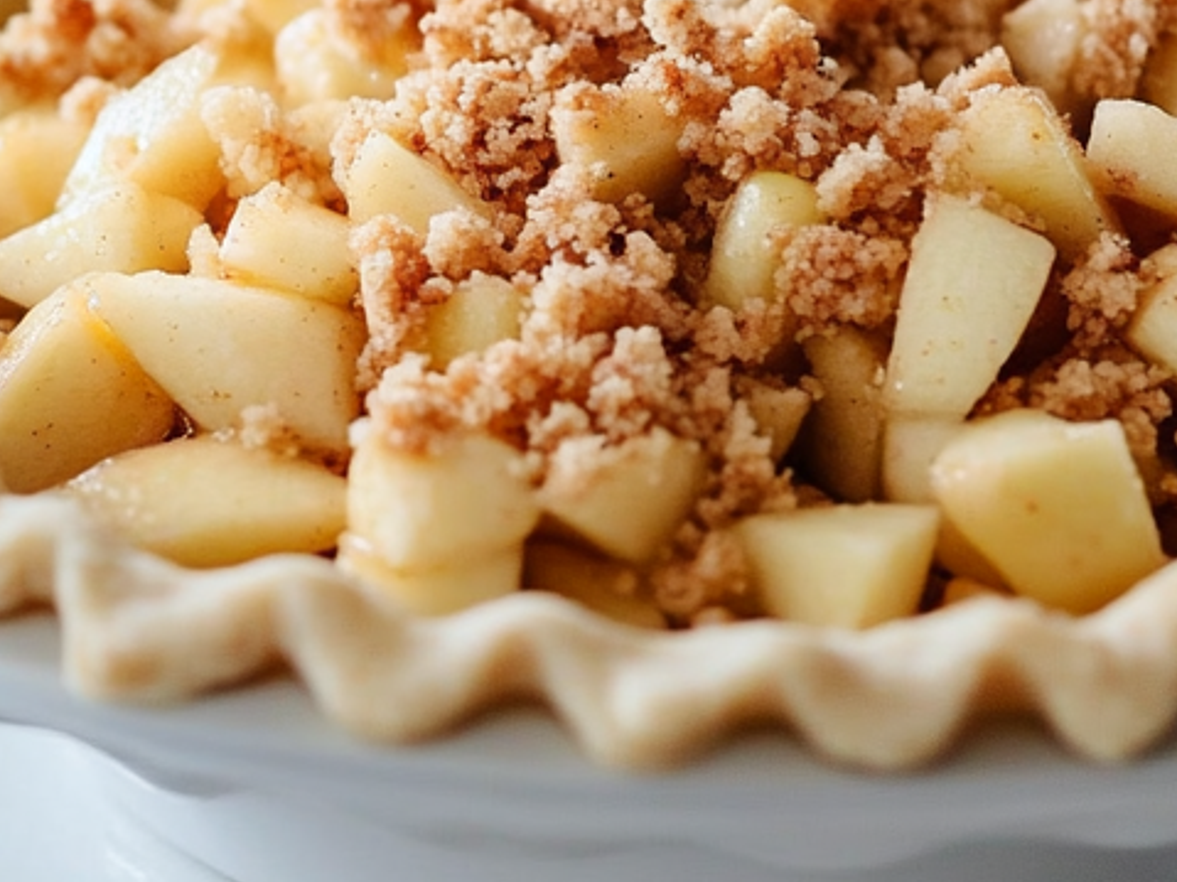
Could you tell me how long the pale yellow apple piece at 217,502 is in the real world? 31 mm
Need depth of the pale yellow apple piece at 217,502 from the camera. 571 mm
